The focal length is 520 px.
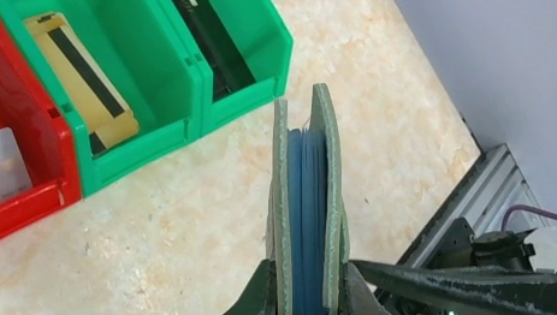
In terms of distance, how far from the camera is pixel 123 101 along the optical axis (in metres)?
0.465

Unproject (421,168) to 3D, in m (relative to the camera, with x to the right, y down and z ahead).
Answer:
(0.200, 0.016, 0.716)

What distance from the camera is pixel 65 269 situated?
408 mm

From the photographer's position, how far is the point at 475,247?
0.587 m

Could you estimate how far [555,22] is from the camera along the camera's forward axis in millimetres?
732

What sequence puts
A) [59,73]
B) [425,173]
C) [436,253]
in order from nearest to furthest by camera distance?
1. [59,73]
2. [436,253]
3. [425,173]

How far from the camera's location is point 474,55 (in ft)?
2.712

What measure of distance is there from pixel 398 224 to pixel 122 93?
36.9cm

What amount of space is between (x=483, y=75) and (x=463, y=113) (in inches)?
2.65

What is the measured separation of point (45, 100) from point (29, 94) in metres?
0.010

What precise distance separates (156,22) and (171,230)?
17.7cm

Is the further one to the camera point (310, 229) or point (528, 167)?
point (528, 167)

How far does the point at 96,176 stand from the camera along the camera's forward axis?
1.330ft

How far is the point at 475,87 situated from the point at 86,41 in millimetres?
613

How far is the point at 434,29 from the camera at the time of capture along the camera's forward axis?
2.772ft

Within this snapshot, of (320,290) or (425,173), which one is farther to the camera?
(425,173)

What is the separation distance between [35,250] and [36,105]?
0.115 metres

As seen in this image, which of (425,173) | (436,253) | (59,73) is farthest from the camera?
(425,173)

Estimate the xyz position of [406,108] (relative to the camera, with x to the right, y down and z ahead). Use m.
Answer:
(0.181, -0.068, 0.736)

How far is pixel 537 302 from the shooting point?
0.147 meters

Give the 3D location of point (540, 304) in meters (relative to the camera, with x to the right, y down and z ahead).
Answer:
(0.078, 0.044, 0.147)

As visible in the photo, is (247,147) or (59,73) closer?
(59,73)

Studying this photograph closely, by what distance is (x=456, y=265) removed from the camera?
0.619m
